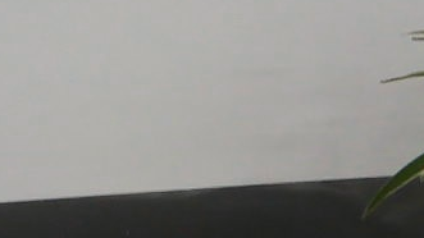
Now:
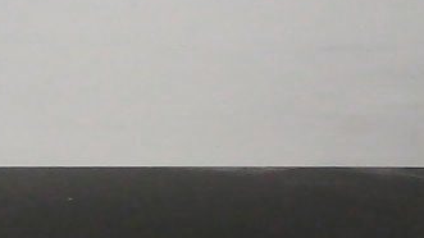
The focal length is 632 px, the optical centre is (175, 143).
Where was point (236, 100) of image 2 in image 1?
[157, 126]
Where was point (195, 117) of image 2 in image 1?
[117, 145]
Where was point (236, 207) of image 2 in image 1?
out of view
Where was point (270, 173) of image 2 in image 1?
[195, 197]
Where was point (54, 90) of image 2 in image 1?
out of view
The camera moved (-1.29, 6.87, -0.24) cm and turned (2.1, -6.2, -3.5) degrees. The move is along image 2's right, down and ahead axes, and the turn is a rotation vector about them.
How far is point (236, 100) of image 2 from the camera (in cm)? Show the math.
Same point in image 1: (157, 126)
Lens distortion: small
Corrected for the turn = (157, 126) rotated by (-2.1, 6.2, 3.5) degrees = (226, 150)
Disparity in y = 150 - 100 = 50 px
Pixels from centre = 150 - 143 = 7 px
Depth = (focal length * move down - pixels from centre * move ahead) / disparity = (632 * 6.87 - 7 * (-0.24)) / 50 = (4341.84 - (-1.68)) / 50 = 4343.52 / 50 = 86.9 cm
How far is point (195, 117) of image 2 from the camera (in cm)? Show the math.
Same point in image 1: (117, 145)
Lens distortion: small
Corrected for the turn = (117, 145) rotated by (-2.1, 6.2, 3.5) degrees = (185, 167)
Disparity in y = 167 - 117 = 50 px
Pixels from centre = 167 - 143 = 24 px
Depth = (focal length * move down - pixels from centre * move ahead) / disparity = (632 * 6.87 - 24 * (-0.24)) / 50 = (4341.84 - (-5.76)) / 50 = 4347.6 / 50 = 87.0 cm
